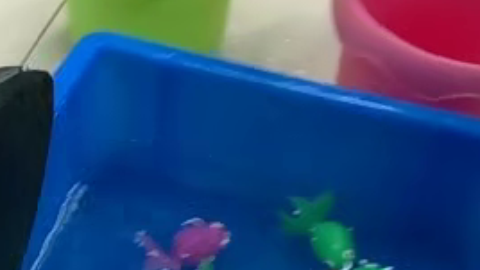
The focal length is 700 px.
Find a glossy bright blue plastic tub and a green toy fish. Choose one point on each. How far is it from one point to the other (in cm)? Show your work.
Glossy bright blue plastic tub: at (169, 138), depth ≈ 29.7 cm
Green toy fish: at (332, 240), depth ≈ 28.4 cm
Difference in the image plane ≈ 7.9 cm
Depth difference = 29.7 - 28.4 = 1.3 cm
Distance = √(difference in the image plane² + depth difference²) = √(7.9² + 1.3²) = 8.0 cm
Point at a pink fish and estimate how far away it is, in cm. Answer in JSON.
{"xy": [201, 240], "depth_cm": 28.3}
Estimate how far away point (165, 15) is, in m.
0.344
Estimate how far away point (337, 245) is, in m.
0.283
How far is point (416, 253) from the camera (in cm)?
29.4
